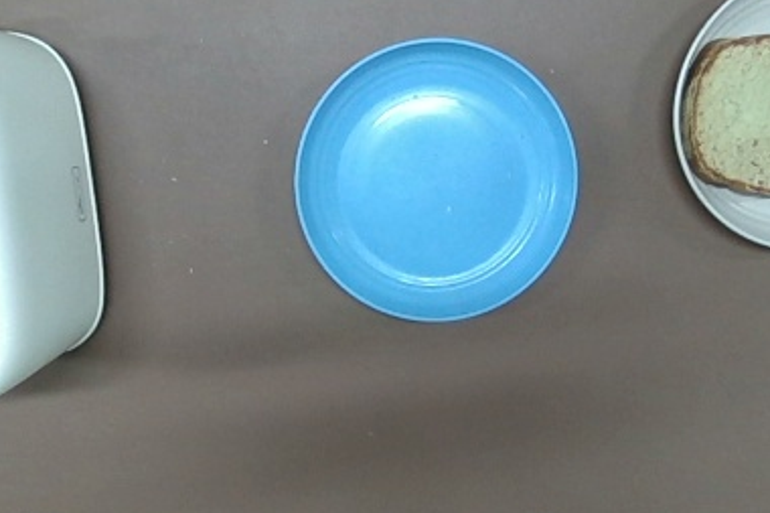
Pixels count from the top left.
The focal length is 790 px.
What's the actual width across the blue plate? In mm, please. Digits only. 198
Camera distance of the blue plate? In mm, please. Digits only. 568
